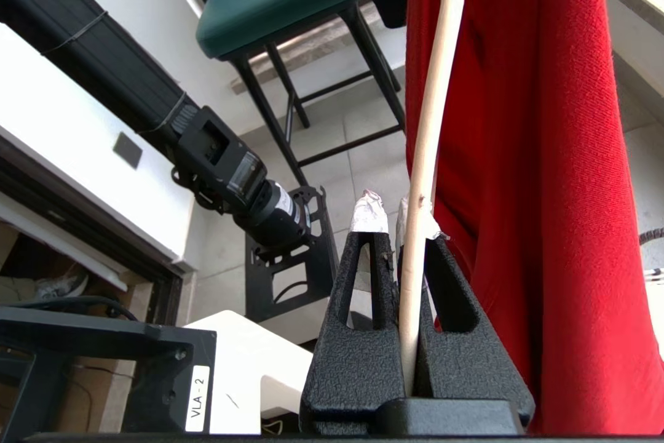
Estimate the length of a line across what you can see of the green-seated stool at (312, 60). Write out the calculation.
Real size ≈ 37.3 cm
Edges: (251, 95), (369, 29)
Size in the image = √((369 - 251)² + (95 - 29)²) = 135 px
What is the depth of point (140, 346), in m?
0.257
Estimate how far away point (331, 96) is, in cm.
165.8
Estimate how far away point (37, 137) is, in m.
1.013
